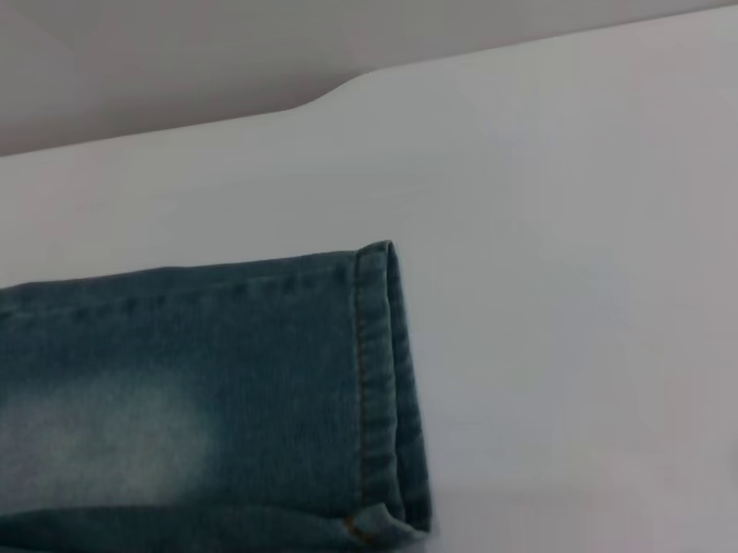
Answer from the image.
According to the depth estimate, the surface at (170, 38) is 43.3 cm from the camera.
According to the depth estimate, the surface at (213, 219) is 40.4 cm from the camera.
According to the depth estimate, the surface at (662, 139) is 35.0 cm from the camera.
